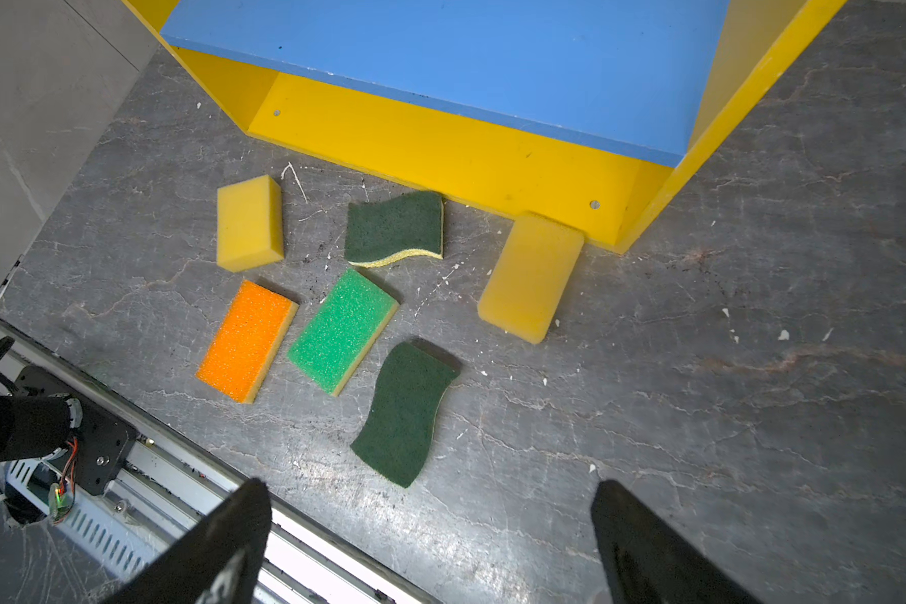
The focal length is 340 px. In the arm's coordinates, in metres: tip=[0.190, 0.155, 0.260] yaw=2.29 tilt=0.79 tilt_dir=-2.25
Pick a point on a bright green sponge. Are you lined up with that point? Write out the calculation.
Bright green sponge: pixel (357, 309)
Where the gripper would land if lowered vertically: (474, 435)
Error right in the image: about -0.118 m
Error up in the image: about 0.119 m
Image right, in the arm's axes = (cos(yaw), sin(yaw)) = (cos(2.29), sin(2.29)) = (-0.659, 0.752)
Image up, in the arm's axes = (-sin(yaw), cos(yaw)) = (-0.752, -0.659)
Move = error right * image right + error up * image up = -0.118 * (-0.659, 0.752) + 0.119 * (-0.752, -0.659) = (-0.012, -0.167) m
New position = tip + move = (0.190, 0.155) + (-0.012, -0.167) = (0.178, -0.012) m
Distance to move = sqrt((-0.012)^2 + (-0.167)^2) = 0.167 m
Lined up (within 0.02 m)? 0.167 >= 0.02, so no
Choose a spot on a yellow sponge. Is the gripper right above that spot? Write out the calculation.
Yellow sponge: pixel (523, 291)
Where the gripper would land if lowered vertically: (474, 435)
Error right in the image: about 0.054 m
Error up in the image: about 0.125 m
Image right, in the arm's axes = (cos(yaw), sin(yaw)) = (cos(2.29), sin(2.29)) = (-0.659, 0.752)
Image up, in the arm's axes = (-sin(yaw), cos(yaw)) = (-0.752, -0.659)
Move = error right * image right + error up * image up = 0.054 * (-0.659, 0.752) + 0.125 * (-0.752, -0.659) = (-0.130, -0.042) m
New position = tip + move = (0.190, 0.155) + (-0.130, -0.042) = (0.060, 0.113) m
Distance to move = sqrt((-0.130)^2 + (-0.042)^2) = 0.137 m
Lined up (within 0.02 m)? 0.137 >= 0.02, so no
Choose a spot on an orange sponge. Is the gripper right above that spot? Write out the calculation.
Orange sponge: pixel (255, 325)
Where the gripper would land if lowered vertically: (474, 435)
Error right in the image: about -0.237 m
Error up in the image: about 0.110 m
Image right, in the arm's axes = (cos(yaw), sin(yaw)) = (cos(2.29), sin(2.29)) = (-0.659, 0.752)
Image up, in the arm's axes = (-sin(yaw), cos(yaw)) = (-0.752, -0.659)
Move = error right * image right + error up * image up = -0.237 * (-0.659, 0.752) + 0.110 * (-0.752, -0.659) = (0.073, -0.251) m
New position = tip + move = (0.190, 0.155) + (0.073, -0.251) = (0.263, -0.096) m
Distance to move = sqrt(0.073^2 + (-0.251)^2) = 0.261 m
Lined up (within 0.02 m)? 0.261 >= 0.02, so no
